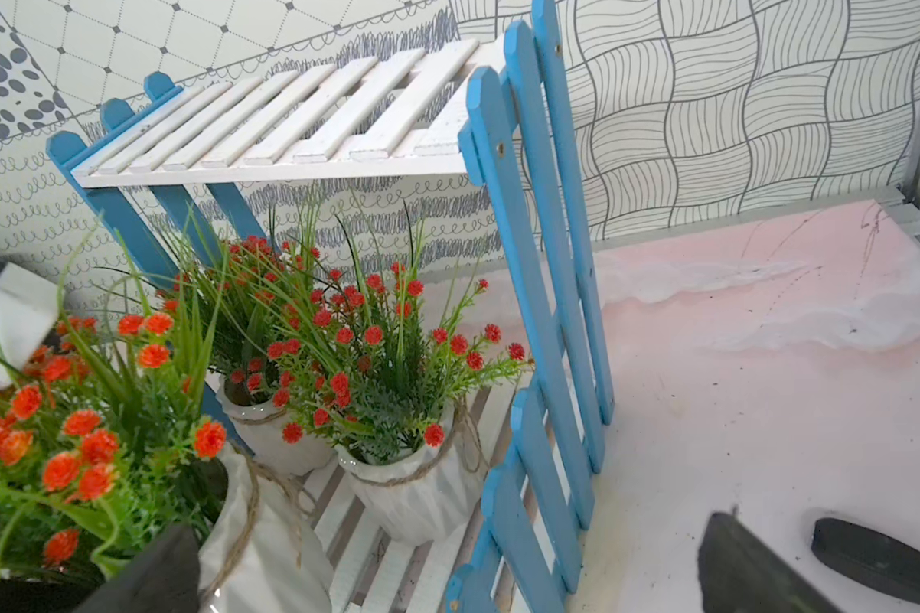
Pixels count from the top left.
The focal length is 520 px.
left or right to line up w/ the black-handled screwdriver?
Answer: The black-handled screwdriver lies to the gripper's right.
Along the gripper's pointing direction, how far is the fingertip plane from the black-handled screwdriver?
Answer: The forward offset of the black-handled screwdriver from the gripper's fingertips along the tool axis is 12.0 centimeters.
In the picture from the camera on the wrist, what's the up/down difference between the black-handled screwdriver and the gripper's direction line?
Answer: The TCP, moving up or down in the tool frame to center on the black-handled screwdriver, needs to go 16.9 centimeters down.
